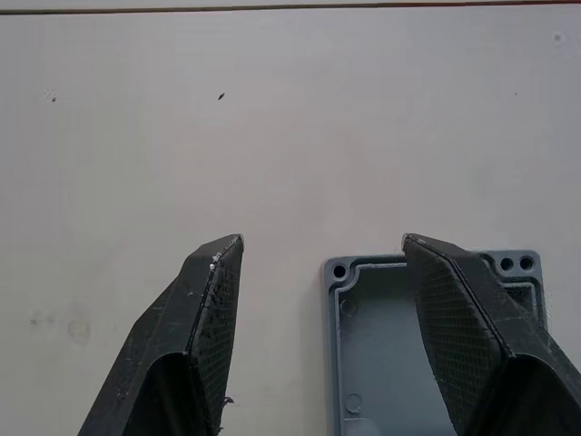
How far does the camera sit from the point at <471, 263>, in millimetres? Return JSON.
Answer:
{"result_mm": 73}
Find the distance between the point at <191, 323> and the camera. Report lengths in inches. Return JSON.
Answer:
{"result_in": 2.4}
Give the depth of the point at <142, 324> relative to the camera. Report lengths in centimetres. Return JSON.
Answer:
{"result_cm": 6.4}
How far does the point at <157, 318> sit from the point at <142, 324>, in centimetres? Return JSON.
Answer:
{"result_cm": 0.3}
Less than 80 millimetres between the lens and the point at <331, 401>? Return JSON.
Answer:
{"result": false}
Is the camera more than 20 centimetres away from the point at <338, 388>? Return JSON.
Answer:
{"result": false}
